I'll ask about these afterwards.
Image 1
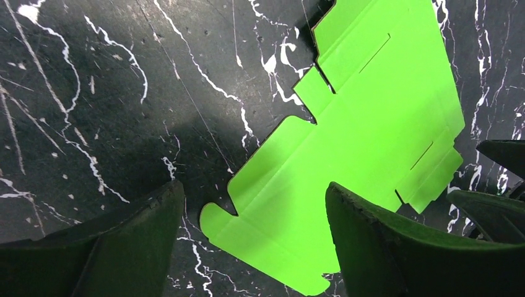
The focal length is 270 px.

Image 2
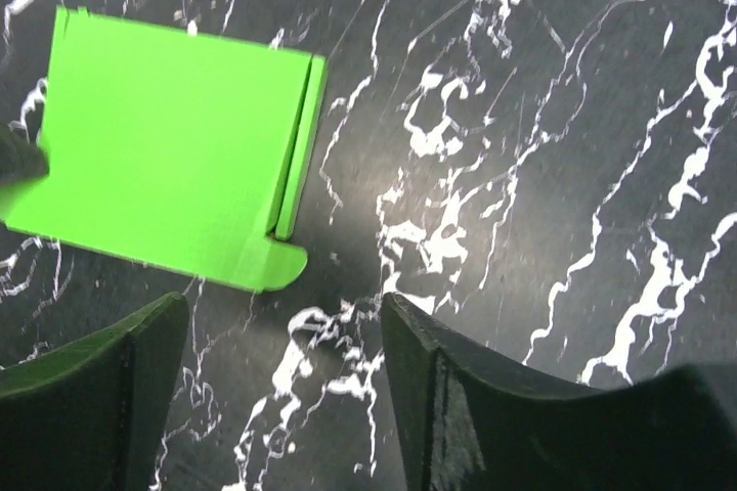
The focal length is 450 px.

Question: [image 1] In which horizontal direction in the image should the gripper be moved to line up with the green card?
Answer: right

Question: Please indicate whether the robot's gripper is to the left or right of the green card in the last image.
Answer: right

